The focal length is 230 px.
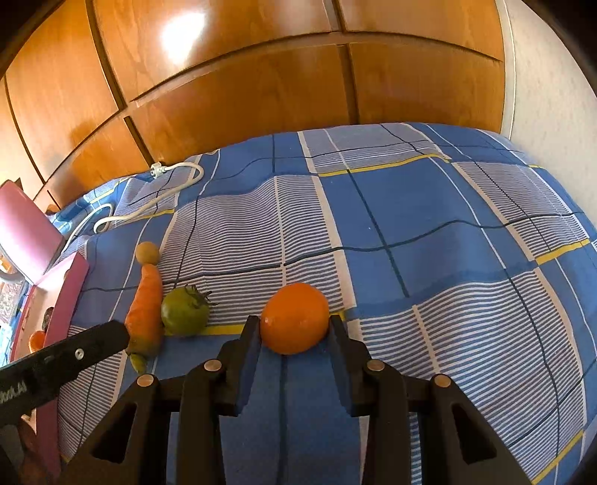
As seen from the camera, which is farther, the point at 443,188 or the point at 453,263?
the point at 443,188

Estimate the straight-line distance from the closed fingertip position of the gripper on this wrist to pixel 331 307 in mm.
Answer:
23

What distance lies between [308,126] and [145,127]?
29.6cm

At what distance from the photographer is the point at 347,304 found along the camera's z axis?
12.9 cm

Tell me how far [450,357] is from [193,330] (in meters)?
0.145

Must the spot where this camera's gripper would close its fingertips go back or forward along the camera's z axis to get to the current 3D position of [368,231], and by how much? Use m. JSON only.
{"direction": "forward", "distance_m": 0.034}

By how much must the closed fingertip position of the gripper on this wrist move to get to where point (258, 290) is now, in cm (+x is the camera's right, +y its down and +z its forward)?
(-2.4, -1.7, 2.0)

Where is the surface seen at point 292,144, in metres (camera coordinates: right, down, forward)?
(0.000, -0.156, 0.283)

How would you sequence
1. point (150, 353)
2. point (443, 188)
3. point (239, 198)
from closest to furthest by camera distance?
point (150, 353), point (443, 188), point (239, 198)

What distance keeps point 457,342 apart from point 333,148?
0.825 ft

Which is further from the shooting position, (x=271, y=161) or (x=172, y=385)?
(x=271, y=161)

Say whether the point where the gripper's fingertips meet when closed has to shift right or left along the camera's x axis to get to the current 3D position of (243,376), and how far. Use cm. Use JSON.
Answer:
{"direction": "left", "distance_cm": 1.9}

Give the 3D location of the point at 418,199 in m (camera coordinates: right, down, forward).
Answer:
(0.108, -0.053, 0.172)

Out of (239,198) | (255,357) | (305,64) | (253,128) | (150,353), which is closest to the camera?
(255,357)

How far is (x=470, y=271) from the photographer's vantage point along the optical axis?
0.115 metres

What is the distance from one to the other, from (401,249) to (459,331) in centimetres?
6.9

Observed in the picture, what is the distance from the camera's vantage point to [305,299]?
109mm

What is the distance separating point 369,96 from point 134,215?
15.62 inches

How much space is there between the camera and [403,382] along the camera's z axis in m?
0.065

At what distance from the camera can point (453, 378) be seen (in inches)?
3.19

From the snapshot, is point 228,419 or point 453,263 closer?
point 228,419

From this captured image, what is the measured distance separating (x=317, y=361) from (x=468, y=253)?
0.123 meters

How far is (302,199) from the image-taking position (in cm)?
19.4

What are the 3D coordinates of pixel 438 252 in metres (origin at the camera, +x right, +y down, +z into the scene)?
(0.099, -0.005, 0.134)

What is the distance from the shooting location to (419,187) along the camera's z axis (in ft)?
0.592

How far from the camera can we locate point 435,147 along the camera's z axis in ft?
0.734

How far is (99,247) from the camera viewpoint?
0.753 feet
